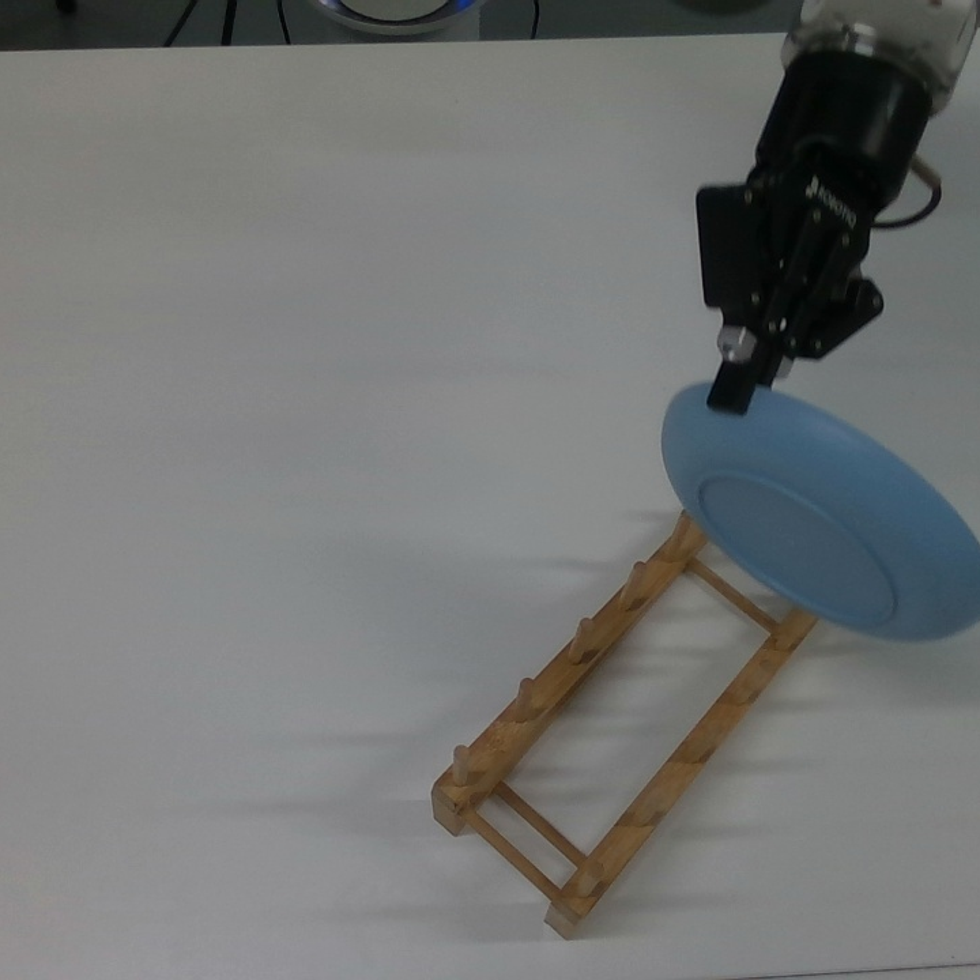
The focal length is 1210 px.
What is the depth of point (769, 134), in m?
0.600
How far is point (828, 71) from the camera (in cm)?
58.5
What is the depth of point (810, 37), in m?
0.602
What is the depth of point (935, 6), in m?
0.539
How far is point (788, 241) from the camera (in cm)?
58.8
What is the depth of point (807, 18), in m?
0.593
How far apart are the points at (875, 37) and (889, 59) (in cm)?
1.4
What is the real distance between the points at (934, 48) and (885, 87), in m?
0.028
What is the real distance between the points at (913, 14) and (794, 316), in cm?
14.5
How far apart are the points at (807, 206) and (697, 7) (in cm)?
19.5
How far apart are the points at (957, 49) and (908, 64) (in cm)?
2.3
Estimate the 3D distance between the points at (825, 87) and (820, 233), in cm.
6.9
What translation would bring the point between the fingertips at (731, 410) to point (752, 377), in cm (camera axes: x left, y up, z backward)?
-0.8, 1.5, 1.1
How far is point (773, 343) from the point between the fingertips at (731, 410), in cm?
3.9
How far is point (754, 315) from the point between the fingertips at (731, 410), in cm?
4.8
